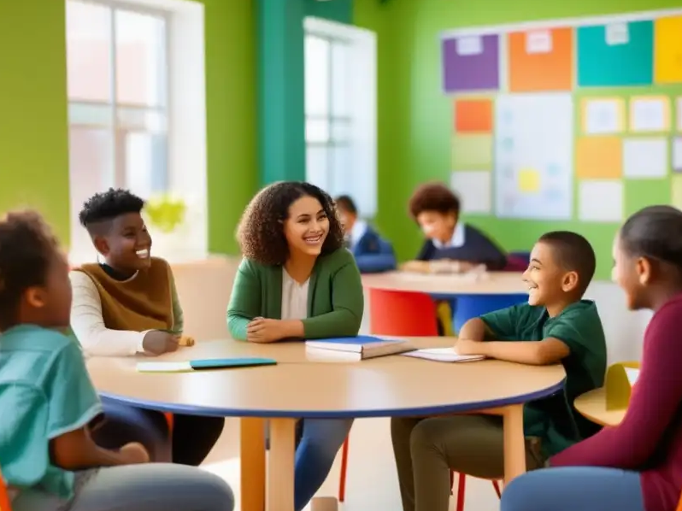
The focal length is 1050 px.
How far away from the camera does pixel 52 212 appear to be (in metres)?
5.07

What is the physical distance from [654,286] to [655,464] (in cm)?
35

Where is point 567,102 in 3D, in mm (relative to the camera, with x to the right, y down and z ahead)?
(1541, -1041, 7098)

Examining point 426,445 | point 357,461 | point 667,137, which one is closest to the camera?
point 426,445

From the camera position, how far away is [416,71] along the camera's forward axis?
25.3 feet

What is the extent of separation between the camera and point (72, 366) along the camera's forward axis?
6.29ft

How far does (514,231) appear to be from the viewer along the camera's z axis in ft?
24.2

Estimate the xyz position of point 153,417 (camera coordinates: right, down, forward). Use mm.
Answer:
(-520, 449, 2902)

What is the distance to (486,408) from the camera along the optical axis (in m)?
2.27

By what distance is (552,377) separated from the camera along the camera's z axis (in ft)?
8.23

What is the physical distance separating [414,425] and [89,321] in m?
0.96

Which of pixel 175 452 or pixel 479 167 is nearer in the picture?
pixel 175 452

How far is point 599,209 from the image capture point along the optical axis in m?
7.04

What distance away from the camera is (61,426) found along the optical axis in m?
1.89

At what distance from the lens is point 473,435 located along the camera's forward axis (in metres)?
2.63

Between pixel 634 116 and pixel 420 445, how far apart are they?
4.74 m

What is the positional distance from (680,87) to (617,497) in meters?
5.23

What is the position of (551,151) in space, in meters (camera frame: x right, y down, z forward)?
(1.45, -0.72, 7.20)

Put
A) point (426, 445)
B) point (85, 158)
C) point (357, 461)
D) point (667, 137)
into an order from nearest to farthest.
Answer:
1. point (426, 445)
2. point (357, 461)
3. point (85, 158)
4. point (667, 137)

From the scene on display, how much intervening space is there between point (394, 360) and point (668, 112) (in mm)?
4568

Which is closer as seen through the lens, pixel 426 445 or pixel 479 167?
pixel 426 445

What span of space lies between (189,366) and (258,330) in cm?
45
